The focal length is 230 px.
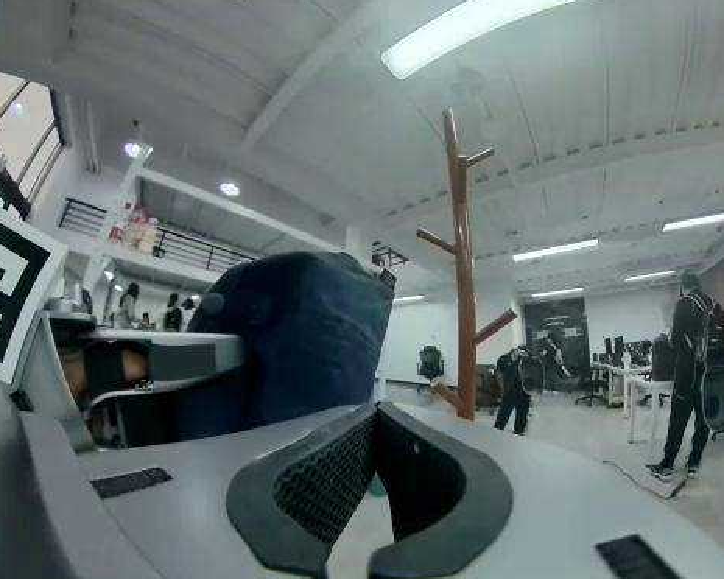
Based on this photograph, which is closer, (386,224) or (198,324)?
(198,324)

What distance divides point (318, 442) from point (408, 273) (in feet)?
17.37

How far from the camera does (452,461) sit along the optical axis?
6.0 centimetres

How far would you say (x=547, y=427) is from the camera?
2.36 m

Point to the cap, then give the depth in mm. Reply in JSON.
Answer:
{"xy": [296, 340], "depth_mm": 132}

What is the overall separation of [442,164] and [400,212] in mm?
919

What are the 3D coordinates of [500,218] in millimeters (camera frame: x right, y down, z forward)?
(1793, -933, 2700)

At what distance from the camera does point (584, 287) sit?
11.208 feet

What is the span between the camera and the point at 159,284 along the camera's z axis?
4.170 feet

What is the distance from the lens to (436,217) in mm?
2626

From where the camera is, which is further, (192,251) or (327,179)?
(192,251)

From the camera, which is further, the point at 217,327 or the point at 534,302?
the point at 534,302

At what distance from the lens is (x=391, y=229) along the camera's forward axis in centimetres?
299.1

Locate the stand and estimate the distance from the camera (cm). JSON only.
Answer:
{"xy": [461, 268], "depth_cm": 39.1}

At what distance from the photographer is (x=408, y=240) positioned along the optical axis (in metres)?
3.41

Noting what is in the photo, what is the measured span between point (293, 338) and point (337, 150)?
2.29m

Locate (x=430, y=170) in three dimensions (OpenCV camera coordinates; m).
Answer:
(0.672, -1.193, 2.136)

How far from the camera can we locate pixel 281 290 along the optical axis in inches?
5.71

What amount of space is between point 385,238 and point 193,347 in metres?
3.10
